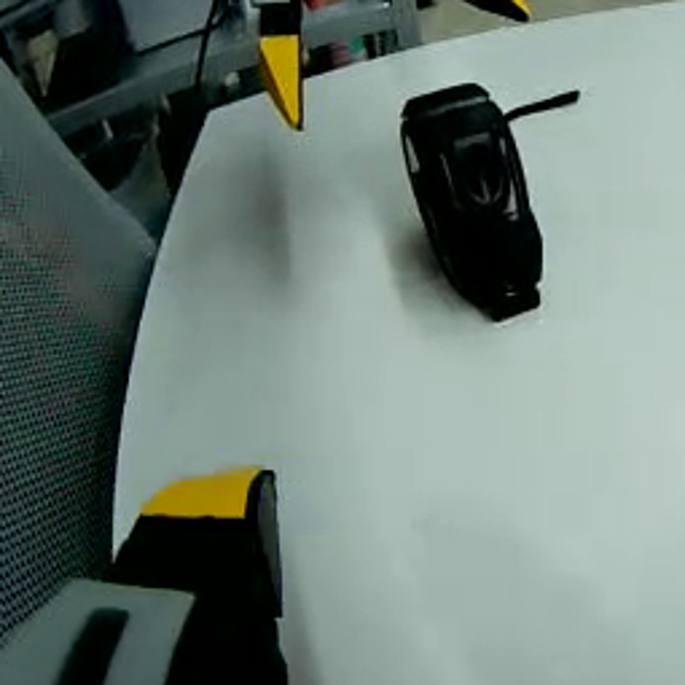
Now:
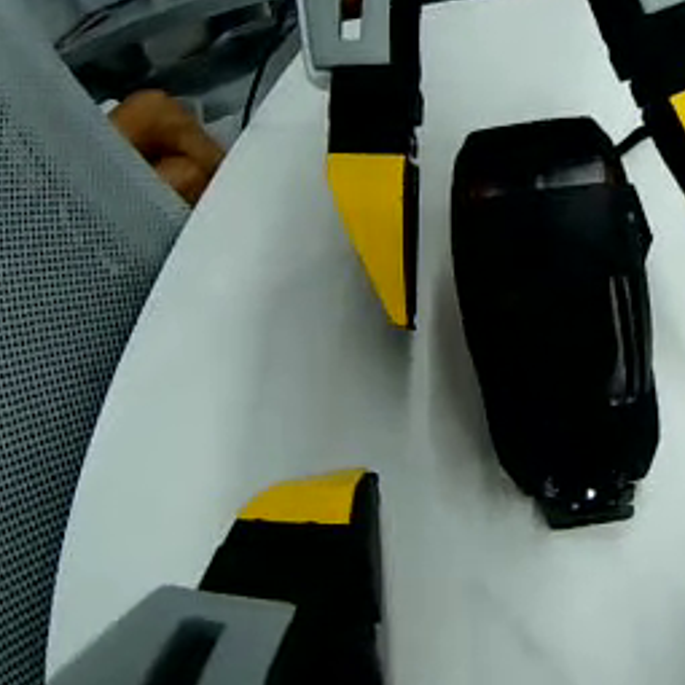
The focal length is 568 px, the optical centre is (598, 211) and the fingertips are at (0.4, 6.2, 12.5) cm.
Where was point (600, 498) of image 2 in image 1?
[517, 295]
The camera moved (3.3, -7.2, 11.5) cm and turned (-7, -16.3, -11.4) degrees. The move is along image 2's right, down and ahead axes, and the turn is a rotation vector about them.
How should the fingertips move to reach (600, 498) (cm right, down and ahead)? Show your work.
Match in image 1: (517, 295)
Lens distortion: too large to triangulate
Depth: about 13.3 cm
Right of the camera: about 0.0 cm
Down from the camera: about 7.4 cm
From the fingertips = (right, down, depth) - fingertips = (0.0, 7.4, 13.3) - (0.4, 6.2, 12.5) = (-0.4, 1.2, 0.8) cm
Would closing now pinch that exact spot? maybe
